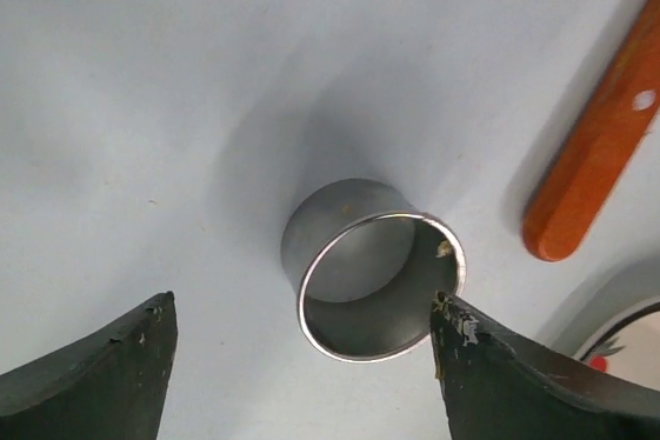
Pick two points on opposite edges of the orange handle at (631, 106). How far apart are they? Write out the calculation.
Physical size ≈ 2.5 cm
Edge pixels: (596, 85), (654, 119)
Size in the image = √((654 − 596)² + (119 − 85)²) = 67 px
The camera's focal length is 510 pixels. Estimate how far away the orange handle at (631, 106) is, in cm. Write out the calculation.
Distance from the camera = focal length × physical size ÷ size in the image = 510 × 2.5 ÷ 67 = 19.0 cm
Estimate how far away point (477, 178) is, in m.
0.20
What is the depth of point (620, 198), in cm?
22.7
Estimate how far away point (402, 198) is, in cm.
19.1
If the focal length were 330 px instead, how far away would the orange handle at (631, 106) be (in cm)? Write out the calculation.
Distance from the camera = focal length × physical size ÷ size in the image = 330 × 2.5 ÷ 67 = 12.3 cm
